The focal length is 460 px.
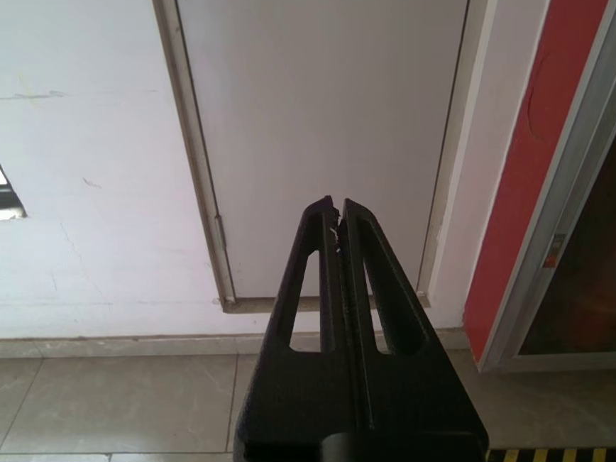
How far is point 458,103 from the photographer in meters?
0.926

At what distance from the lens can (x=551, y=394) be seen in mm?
1244

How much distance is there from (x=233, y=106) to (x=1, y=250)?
722 millimetres

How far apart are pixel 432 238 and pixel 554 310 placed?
1.013 ft

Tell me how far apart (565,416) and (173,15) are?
131.2cm

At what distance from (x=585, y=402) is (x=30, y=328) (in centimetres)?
157.0

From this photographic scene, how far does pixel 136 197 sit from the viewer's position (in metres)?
1.030

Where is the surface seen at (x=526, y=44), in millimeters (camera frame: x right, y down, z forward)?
(383, -328, 817)

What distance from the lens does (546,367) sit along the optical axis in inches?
44.51

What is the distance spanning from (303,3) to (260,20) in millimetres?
81

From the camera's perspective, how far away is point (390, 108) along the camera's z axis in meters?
0.933

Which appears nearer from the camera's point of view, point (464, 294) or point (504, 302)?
point (504, 302)

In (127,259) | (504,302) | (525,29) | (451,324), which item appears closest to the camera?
(525,29)

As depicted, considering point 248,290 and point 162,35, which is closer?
point 162,35

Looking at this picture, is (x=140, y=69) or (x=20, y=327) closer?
(x=140, y=69)

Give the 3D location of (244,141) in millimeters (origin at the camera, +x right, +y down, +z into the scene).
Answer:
(-136, -190, 975)

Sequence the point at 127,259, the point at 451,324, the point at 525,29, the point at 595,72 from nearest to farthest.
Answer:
the point at 595,72
the point at 525,29
the point at 127,259
the point at 451,324

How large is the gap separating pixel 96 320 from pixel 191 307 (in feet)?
0.963

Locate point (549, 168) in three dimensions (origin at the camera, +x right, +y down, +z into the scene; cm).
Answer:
(40.7, -10.6, 78.8)

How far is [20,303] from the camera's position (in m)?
1.265

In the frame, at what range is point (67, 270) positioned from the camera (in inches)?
46.37

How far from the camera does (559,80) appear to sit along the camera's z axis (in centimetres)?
75.4

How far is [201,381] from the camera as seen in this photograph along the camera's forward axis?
1.318m
